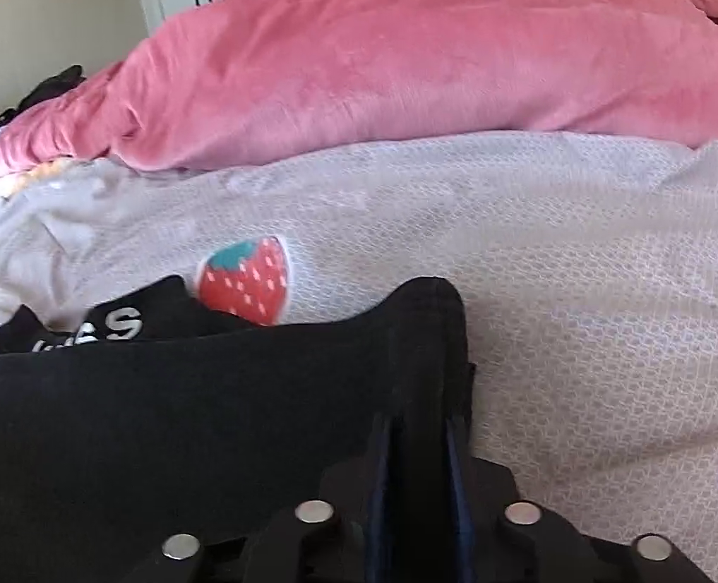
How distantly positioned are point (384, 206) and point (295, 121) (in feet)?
0.331

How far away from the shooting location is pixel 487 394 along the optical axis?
139 mm

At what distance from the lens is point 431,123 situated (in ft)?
0.853

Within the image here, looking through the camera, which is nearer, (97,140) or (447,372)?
(447,372)

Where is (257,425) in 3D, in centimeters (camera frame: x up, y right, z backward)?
(-4.4, -3.5, -13.7)

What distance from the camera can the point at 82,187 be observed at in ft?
1.222

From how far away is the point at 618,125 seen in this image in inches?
9.12

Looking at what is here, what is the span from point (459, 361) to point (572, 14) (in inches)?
9.87

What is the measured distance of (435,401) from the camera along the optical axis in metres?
0.116

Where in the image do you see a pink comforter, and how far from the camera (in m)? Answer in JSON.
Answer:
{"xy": [456, 70], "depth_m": 0.235}

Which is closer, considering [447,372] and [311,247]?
[447,372]

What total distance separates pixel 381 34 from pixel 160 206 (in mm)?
196

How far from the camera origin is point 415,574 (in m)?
0.083

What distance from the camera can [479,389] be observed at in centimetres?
14.1

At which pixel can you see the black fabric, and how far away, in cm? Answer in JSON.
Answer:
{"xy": [139, 436], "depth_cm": 14.3}

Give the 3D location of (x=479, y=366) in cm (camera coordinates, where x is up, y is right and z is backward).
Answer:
(-2.7, 4.2, -14.7)

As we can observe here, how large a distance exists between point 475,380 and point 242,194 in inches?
8.02

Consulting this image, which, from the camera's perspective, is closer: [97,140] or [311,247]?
[311,247]

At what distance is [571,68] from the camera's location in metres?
0.221

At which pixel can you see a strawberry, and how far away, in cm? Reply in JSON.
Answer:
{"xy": [244, 279], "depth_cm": 20.7}
